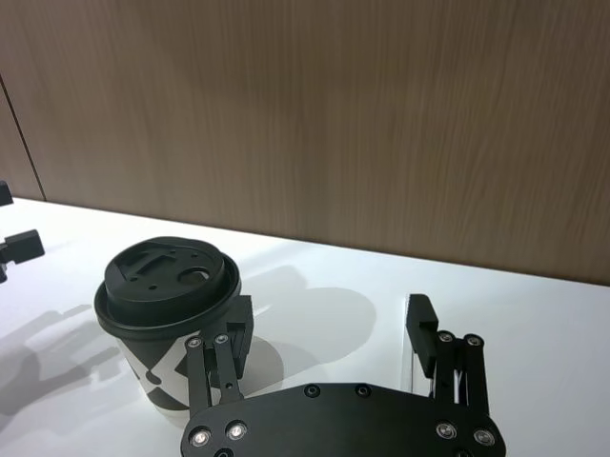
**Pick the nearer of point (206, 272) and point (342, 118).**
point (206, 272)

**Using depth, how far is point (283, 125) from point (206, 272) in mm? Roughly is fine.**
232

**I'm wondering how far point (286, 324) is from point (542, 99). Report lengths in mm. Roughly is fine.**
303

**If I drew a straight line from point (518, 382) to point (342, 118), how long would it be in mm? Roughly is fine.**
285

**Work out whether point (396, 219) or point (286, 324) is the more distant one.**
point (396, 219)

